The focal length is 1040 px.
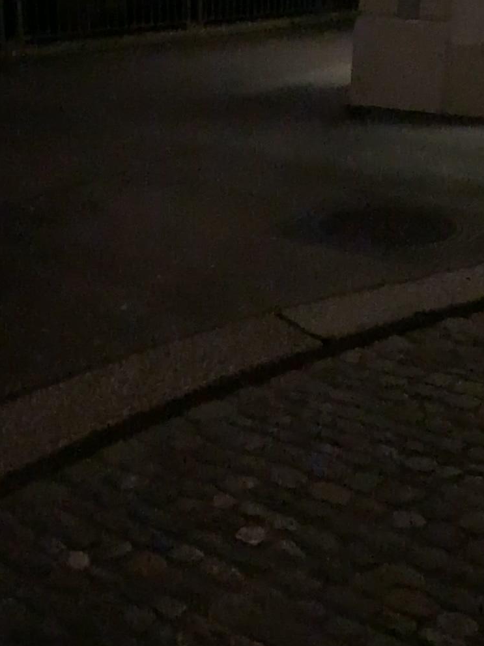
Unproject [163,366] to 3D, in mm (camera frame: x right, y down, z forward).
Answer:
(-249, 137, 3293)

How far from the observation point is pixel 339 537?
2.41 metres

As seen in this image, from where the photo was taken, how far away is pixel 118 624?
2128mm

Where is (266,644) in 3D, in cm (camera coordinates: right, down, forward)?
(5, 65, 205)

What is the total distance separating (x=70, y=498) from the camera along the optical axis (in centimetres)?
262

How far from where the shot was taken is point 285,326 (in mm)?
3594

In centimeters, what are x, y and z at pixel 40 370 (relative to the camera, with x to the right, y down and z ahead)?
(-62, 15, 320)

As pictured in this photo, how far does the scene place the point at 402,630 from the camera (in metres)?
2.07

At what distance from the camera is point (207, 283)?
3.94 meters

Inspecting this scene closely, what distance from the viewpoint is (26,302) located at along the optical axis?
3672 millimetres

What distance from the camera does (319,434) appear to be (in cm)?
291

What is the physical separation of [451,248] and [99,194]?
1.65 m

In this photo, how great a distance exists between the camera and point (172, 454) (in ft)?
9.28
